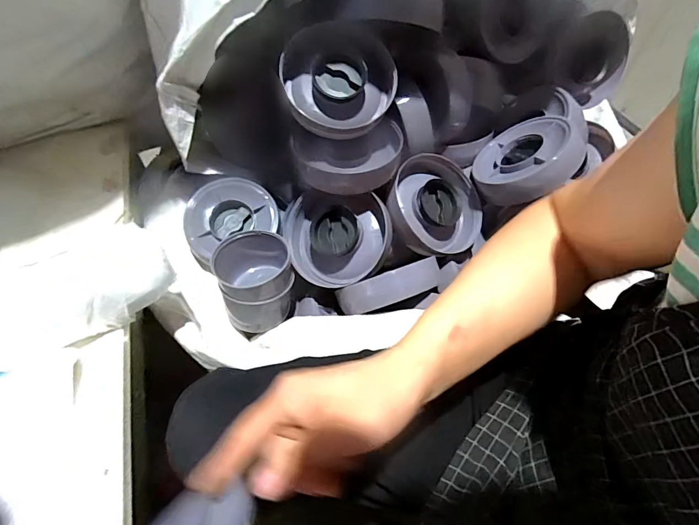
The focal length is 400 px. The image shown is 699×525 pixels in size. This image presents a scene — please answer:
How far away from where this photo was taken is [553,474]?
1.097ft

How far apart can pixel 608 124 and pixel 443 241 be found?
1.718 feet

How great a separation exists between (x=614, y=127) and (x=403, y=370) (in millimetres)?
862

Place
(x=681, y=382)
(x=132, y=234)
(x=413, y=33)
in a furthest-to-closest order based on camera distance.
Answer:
1. (x=413, y=33)
2. (x=132, y=234)
3. (x=681, y=382)

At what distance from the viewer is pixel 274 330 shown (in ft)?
1.982

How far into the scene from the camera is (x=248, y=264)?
2.087 feet

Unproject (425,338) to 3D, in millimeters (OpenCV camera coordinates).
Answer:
(54, 54, 285)

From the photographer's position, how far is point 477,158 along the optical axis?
66.2cm

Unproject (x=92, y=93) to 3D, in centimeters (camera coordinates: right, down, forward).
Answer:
(-43.6, -28.7, 67.7)

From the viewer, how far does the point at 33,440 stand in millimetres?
398

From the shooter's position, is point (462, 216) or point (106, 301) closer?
point (106, 301)

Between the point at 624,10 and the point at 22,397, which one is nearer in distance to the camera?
the point at 22,397

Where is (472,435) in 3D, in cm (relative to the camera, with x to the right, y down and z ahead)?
(11.9, 16.7, 38.5)

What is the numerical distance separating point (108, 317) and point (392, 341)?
0.351 m

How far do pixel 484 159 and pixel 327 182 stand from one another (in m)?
0.276

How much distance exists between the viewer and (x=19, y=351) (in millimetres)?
432

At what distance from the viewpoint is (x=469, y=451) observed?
378mm

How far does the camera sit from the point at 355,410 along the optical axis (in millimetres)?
247

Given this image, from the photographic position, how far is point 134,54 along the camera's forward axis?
26.59 inches

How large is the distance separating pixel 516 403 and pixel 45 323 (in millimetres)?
509

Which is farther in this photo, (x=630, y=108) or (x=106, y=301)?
(x=630, y=108)

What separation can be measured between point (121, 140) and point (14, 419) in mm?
472

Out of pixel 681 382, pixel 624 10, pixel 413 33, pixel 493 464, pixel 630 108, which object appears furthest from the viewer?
pixel 630 108
